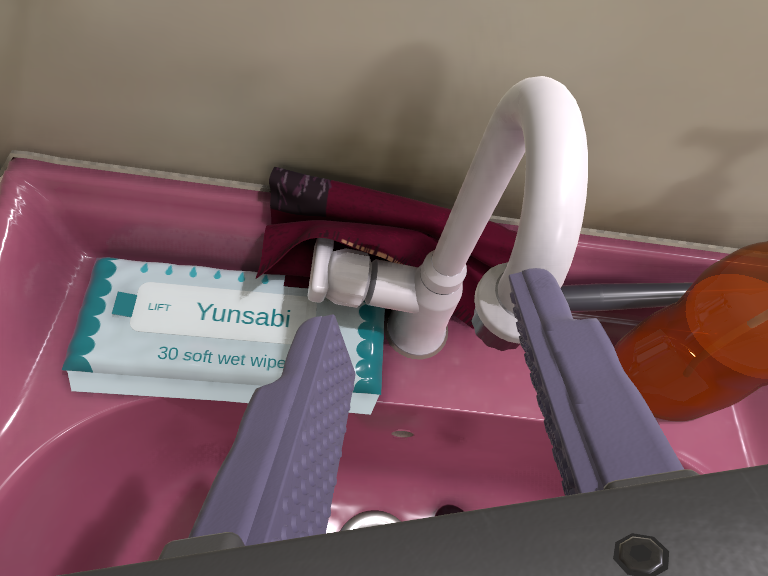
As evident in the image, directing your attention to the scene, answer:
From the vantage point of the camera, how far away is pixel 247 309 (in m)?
0.333

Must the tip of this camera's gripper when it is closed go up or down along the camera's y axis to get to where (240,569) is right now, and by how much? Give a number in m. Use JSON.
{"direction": "down", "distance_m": 0.022}

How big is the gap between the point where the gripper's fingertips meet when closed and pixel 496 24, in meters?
0.142

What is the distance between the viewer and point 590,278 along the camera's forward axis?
360 millimetres

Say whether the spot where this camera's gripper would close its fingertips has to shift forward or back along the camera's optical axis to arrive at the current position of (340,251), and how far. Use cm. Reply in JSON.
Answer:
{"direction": "forward", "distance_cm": 15.1}

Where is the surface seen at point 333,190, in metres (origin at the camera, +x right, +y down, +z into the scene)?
(-0.027, -0.053, 0.311)

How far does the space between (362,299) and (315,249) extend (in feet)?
0.122

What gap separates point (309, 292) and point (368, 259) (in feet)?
0.115

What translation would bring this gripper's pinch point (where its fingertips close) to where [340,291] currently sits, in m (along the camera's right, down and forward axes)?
(-0.034, -0.008, 0.142)

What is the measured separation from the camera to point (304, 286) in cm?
34.5

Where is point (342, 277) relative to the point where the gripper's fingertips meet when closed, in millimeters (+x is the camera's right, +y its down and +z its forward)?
(-33, -15, 141)

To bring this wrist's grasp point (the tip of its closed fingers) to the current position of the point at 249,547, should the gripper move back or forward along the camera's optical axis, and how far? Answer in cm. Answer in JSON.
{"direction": "back", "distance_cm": 8.4}

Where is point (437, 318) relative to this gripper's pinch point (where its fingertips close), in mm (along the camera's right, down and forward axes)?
(17, 6, 160)

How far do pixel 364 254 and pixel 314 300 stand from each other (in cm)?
3.6

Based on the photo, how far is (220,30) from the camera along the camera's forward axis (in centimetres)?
24.0

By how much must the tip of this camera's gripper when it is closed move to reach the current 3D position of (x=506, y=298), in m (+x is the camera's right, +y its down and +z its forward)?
(0.024, -0.007, 0.016)

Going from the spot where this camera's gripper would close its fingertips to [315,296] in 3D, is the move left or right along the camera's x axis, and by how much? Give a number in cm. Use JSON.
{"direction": "left", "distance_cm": 4.7}

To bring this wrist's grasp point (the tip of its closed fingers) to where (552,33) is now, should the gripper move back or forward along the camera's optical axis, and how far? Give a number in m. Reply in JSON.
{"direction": "forward", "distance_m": 0.079}

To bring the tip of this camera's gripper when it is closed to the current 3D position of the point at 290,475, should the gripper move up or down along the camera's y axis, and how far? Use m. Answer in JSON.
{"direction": "down", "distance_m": 0.022}

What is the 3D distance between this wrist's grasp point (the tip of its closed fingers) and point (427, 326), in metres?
0.170
